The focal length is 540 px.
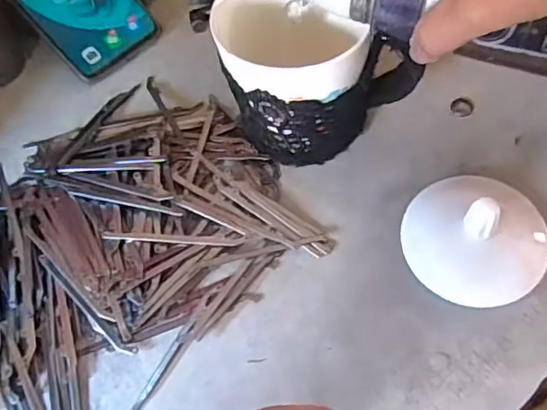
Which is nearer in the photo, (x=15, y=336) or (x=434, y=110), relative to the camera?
(x=15, y=336)

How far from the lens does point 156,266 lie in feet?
1.116

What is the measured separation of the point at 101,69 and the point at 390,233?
0.846ft

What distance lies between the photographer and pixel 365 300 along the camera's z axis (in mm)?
319

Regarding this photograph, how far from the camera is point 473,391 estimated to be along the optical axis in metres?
0.282

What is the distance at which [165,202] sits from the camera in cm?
35.9

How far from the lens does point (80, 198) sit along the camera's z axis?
0.368 m

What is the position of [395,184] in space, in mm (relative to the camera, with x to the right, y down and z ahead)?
(82, -13, 356)

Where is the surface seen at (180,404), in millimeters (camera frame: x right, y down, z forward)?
(-48, 107, 299)

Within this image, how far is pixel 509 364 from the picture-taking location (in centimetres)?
28.6

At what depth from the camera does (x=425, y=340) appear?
0.301 meters

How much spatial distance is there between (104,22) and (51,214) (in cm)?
16.5

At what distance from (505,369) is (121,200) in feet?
0.827

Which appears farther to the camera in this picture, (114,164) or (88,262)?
(114,164)

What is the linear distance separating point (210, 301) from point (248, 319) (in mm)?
25

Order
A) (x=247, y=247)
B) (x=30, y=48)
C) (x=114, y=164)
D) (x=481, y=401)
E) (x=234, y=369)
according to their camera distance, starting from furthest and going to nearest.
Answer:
(x=30, y=48)
(x=114, y=164)
(x=247, y=247)
(x=234, y=369)
(x=481, y=401)

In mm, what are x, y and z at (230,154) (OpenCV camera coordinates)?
(-28, -35, 382)

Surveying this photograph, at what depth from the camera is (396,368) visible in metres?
0.298

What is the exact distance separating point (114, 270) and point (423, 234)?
0.617 ft

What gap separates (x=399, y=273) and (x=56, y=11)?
32.0 cm

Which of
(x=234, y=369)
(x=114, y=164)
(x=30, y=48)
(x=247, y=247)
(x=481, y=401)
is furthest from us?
(x=30, y=48)

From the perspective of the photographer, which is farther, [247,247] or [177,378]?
[247,247]

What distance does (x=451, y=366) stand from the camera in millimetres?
292
